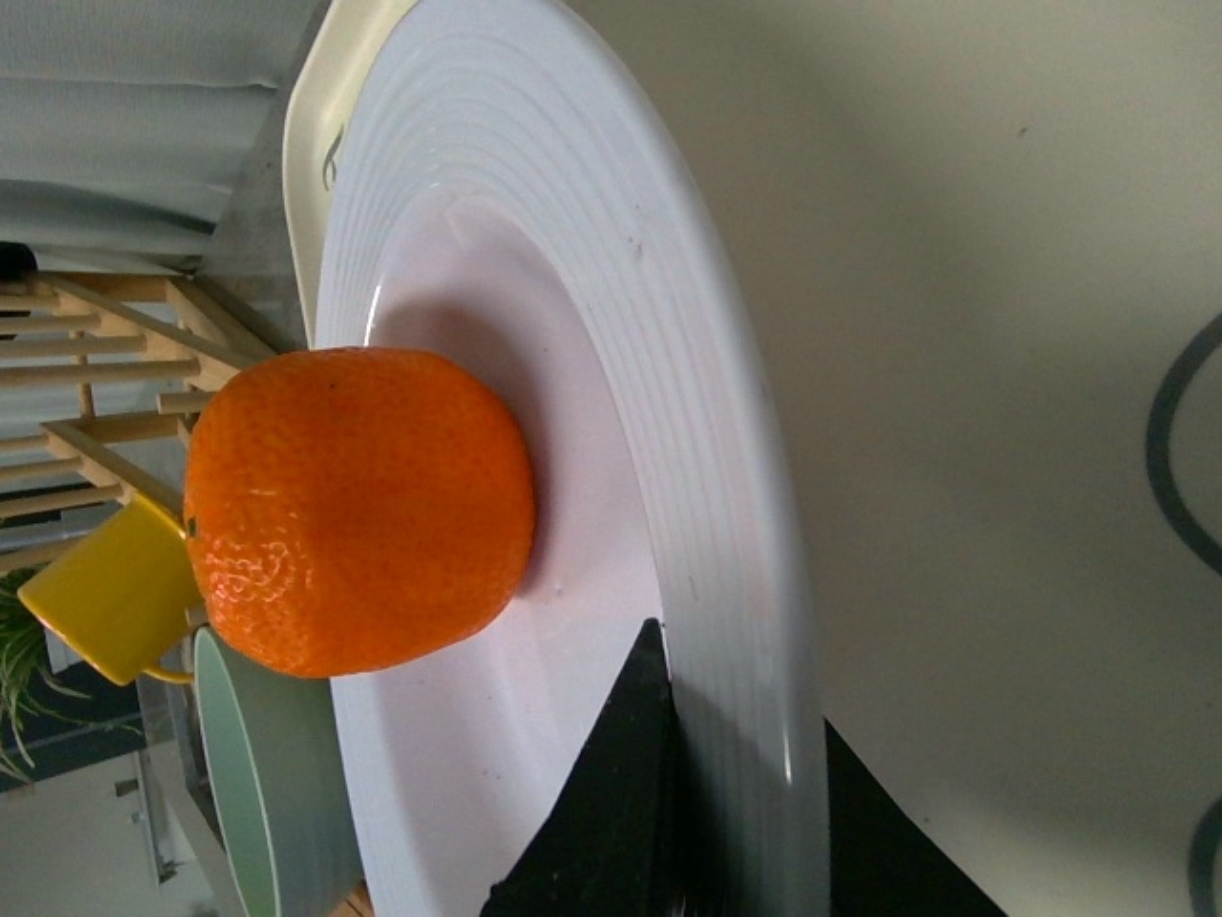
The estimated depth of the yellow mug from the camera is 37 centimetres.
